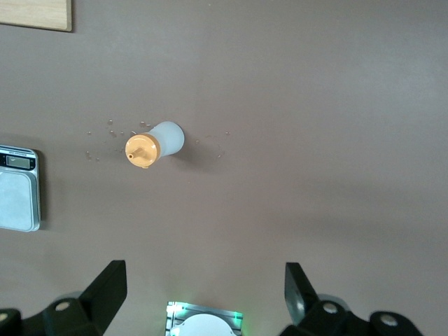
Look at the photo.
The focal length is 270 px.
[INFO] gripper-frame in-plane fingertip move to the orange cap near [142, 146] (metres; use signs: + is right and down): [-0.12, -0.06]
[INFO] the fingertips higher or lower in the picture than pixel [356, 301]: higher
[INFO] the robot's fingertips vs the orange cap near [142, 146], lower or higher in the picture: lower
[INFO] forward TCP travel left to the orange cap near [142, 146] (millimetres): 281
